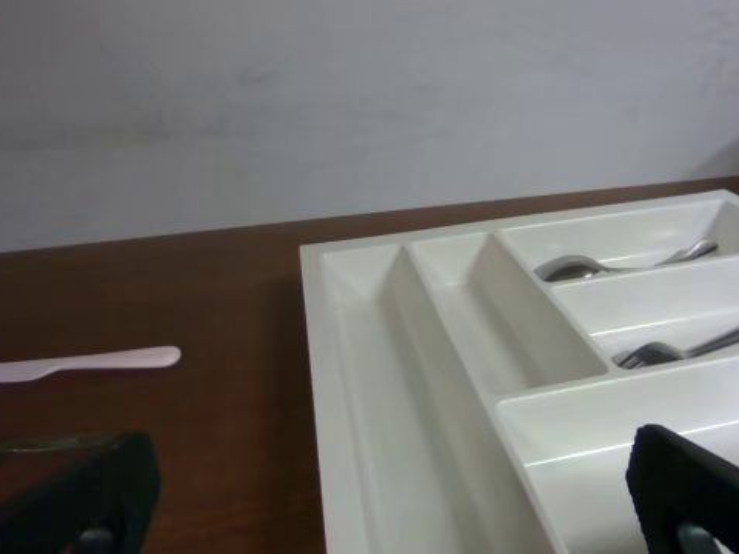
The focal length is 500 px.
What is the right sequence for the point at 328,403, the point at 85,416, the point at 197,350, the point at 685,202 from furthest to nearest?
the point at 685,202, the point at 197,350, the point at 85,416, the point at 328,403

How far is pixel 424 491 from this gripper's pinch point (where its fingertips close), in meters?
0.206

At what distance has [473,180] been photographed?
2.033ft

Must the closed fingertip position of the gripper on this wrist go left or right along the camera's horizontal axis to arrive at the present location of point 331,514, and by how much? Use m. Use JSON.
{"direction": "left", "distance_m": 0.021}

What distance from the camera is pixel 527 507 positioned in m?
0.215

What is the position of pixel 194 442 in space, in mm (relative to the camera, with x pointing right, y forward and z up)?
(-112, 327, -106)

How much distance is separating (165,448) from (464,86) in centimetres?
47.2

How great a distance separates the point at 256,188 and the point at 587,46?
418 millimetres

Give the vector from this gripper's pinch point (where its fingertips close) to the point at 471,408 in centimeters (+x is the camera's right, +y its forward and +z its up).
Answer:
(5.3, 18.3, -4.0)

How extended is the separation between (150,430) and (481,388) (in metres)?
0.221

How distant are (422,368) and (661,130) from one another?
1.604 feet

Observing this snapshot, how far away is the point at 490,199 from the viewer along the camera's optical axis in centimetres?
63.3

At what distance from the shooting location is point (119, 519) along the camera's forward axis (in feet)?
0.280

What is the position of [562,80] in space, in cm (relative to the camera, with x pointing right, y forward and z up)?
(22.8, 57.5, 23.1)

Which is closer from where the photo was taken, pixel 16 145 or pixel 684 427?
pixel 684 427

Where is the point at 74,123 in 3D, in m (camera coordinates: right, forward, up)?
(-0.309, 0.540, 0.161)

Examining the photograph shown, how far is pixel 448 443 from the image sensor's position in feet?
0.998

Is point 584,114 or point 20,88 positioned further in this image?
point 584,114

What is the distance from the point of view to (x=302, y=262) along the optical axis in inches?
16.57

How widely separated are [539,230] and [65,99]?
49.5 cm

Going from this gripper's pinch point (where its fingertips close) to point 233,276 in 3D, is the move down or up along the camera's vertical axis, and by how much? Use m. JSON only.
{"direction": "up", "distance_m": 0.035}

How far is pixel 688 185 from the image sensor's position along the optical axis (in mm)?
637

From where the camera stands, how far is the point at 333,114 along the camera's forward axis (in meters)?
0.566

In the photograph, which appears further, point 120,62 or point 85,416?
point 120,62

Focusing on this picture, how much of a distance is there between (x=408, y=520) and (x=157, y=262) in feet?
1.331

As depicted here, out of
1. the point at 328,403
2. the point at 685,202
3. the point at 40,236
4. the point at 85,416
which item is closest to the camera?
the point at 328,403

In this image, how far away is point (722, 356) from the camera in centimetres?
28.1
